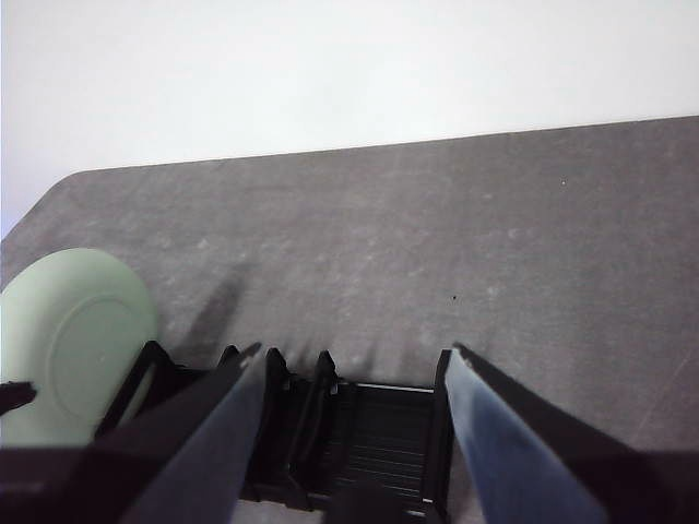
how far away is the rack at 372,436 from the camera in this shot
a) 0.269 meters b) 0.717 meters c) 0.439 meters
c
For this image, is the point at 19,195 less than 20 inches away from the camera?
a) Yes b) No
b
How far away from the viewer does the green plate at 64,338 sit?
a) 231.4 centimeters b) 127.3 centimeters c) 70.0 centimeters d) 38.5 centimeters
d
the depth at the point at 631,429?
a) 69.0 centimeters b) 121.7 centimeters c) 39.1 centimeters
c
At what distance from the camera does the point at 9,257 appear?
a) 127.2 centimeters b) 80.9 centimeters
b
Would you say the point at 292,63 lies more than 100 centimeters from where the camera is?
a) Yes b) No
b
